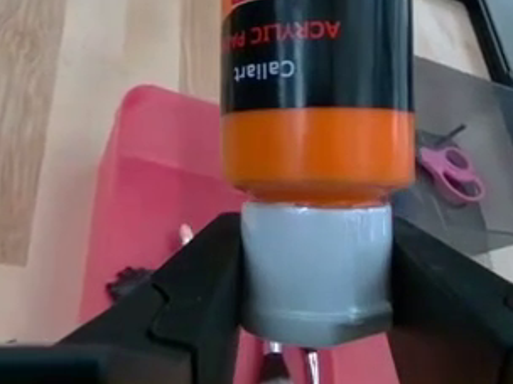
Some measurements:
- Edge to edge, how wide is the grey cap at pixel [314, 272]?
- about 2.3 cm
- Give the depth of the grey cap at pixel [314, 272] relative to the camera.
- about 8.4 cm
